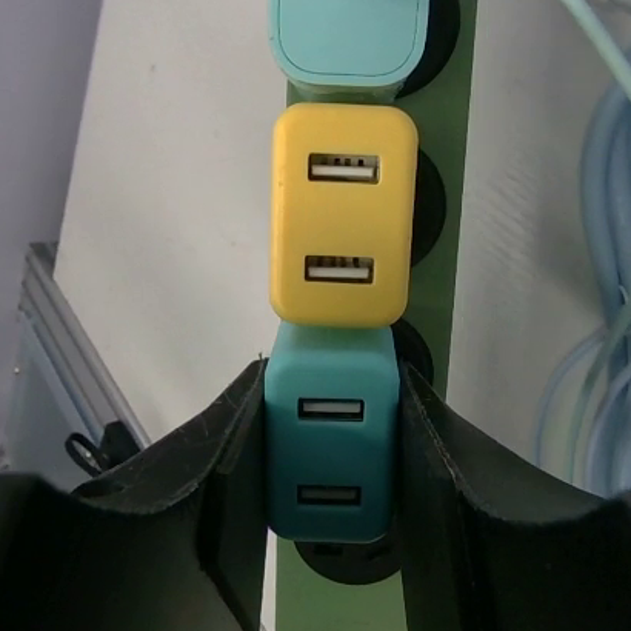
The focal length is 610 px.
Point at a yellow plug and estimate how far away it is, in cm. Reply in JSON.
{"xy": [342, 157], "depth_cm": 10.4}
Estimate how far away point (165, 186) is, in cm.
37.9
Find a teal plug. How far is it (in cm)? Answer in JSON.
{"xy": [331, 377], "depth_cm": 11.4}
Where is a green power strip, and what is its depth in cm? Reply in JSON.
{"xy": [328, 622], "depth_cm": 17.5}
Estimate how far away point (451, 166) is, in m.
0.15
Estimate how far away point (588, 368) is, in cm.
20.2
